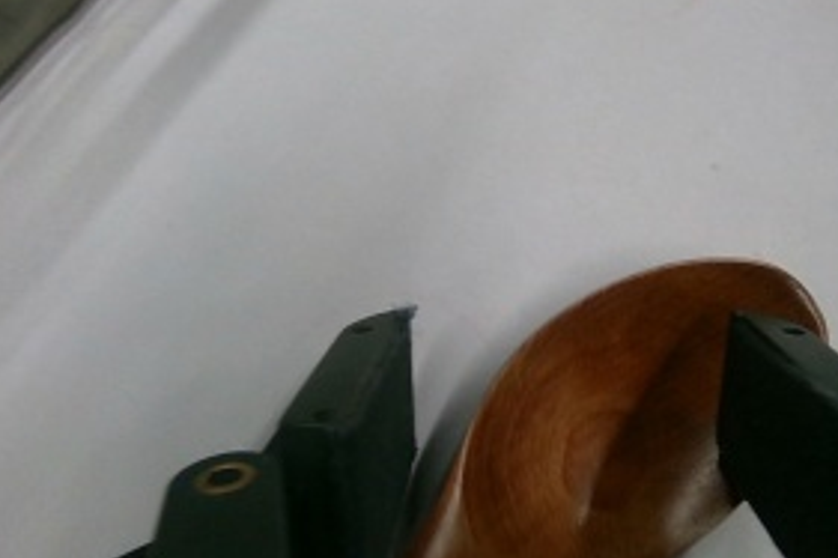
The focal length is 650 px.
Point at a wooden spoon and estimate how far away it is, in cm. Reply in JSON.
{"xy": [586, 490], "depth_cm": 9.3}
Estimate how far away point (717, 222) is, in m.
0.137
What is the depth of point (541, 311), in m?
0.125
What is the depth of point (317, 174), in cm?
13.2
